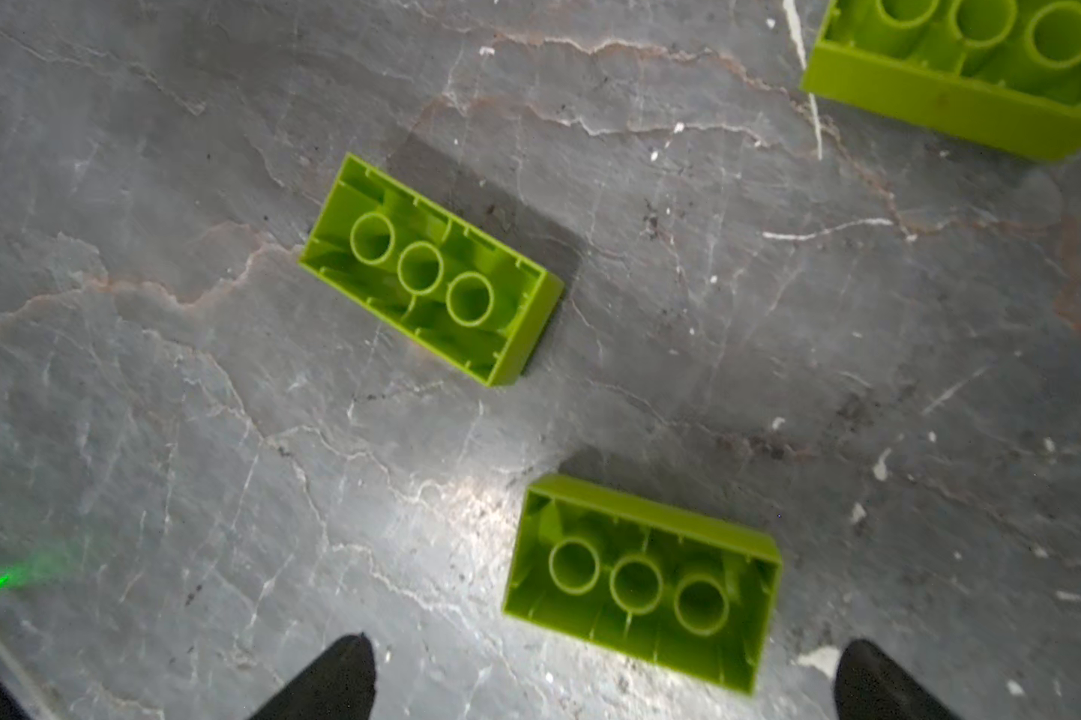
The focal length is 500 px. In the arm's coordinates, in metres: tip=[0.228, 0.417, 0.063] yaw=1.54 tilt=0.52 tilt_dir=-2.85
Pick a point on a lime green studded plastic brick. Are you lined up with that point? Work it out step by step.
Lime green studded plastic brick: at (985, 31)
Spot straight below the gripper: (626, 595)
Error right in the image ~ 0.082 m
Error up in the image ~ 0.123 m
Image right, in the arm's axes = (cos(yaw), sin(yaw)) = (cos(1.54), sin(1.54)) = (0.031, 1.000)
Image up, in the arm's axes = (-sin(yaw), cos(yaw)) = (-1.000, 0.031)
Move = error right * image right + error up * image up = 0.082 * (0.031, 1.000) + 0.123 * (-1.000, 0.031) = (-0.120, 0.086) m
Goal = tip + move = (0.228, 0.417) + (-0.120, 0.086) = (0.108, 0.503) m
Distance to move = sqrt((-0.120)**2 + 0.086**2) = 0.148 m
Lined up (within 0.02 m)? 0.148 >= 0.02, so no
